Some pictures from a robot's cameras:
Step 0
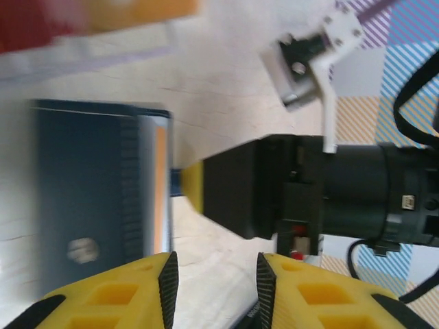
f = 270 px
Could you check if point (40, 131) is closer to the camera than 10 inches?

yes

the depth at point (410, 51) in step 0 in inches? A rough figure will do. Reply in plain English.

Estimated at 18 inches.

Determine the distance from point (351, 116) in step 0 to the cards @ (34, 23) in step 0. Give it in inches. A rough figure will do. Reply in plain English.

The distance is about 22 inches.

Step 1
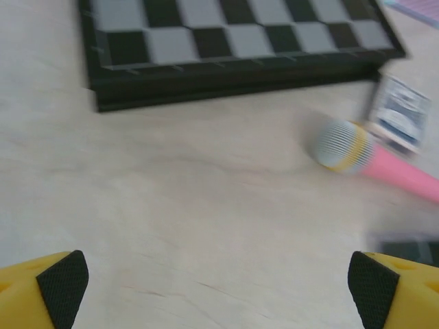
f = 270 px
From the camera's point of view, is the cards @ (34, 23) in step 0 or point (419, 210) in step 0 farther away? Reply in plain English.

Point (419, 210) in step 0, it's more distant.

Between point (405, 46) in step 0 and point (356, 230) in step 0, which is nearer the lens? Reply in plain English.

Point (356, 230) in step 0.

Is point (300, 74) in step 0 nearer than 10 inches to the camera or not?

yes

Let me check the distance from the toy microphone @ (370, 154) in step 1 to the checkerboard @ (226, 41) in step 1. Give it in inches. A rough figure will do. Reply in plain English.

It's about 7 inches.

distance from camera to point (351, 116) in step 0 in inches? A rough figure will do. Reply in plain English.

Roughly 21 inches.

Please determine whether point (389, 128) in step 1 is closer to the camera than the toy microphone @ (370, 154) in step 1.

no

